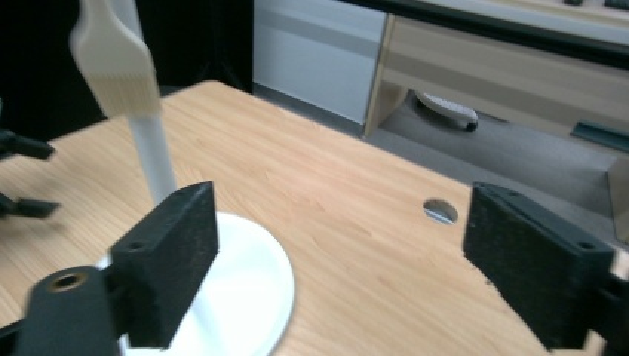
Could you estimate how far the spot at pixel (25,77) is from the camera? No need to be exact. 124 centimetres
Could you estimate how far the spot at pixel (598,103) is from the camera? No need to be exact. 113 centimetres
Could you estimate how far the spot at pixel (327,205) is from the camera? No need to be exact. 45 centimetres
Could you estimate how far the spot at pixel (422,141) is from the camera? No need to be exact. 178 centimetres
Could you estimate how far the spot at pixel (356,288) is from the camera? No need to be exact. 36 centimetres
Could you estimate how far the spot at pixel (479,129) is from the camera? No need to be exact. 195 centimetres
